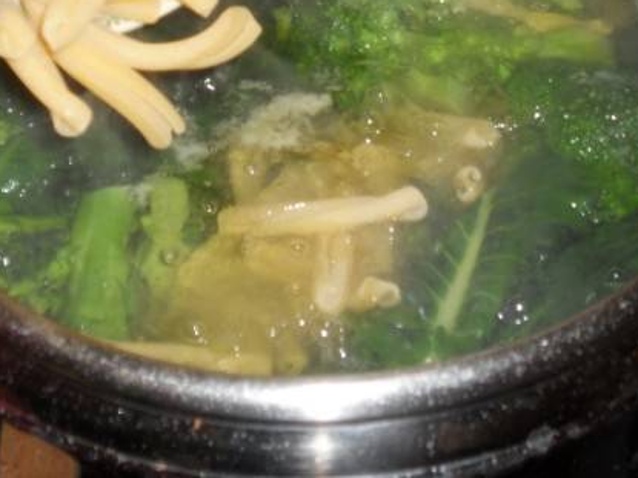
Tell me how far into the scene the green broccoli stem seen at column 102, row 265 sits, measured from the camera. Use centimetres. 55.2 cm, roughly.
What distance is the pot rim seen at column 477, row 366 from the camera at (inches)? Somewhere near 18.4 in.
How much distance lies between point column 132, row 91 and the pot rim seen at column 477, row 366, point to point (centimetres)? My estimate is 11.2 cm.
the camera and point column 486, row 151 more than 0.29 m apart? Yes
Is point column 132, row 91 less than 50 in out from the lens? Yes
